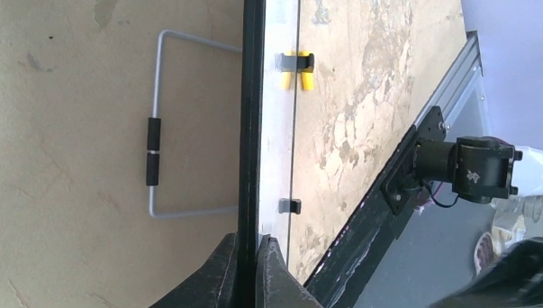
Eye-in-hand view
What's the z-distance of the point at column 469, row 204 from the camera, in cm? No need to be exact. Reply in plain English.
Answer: From the look of it, the point at column 469, row 204 is 83 centimetres from the camera.
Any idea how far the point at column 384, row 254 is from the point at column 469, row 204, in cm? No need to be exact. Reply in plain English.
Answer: The straight-line distance between the point at column 384, row 254 and the point at column 469, row 204 is 35 centimetres.
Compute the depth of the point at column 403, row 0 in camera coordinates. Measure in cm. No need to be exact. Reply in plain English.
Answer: The distance between the lens and the point at column 403, row 0 is 56 centimetres.
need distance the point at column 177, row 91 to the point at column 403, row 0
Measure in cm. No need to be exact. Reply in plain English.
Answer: distance from the point at column 177, row 91 to the point at column 403, row 0 is roughly 39 centimetres
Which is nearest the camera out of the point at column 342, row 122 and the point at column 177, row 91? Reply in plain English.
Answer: Between the point at column 177, row 91 and the point at column 342, row 122, the nearer to the camera turns out to be the point at column 177, row 91.
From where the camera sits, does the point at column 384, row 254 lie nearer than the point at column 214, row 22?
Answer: nope
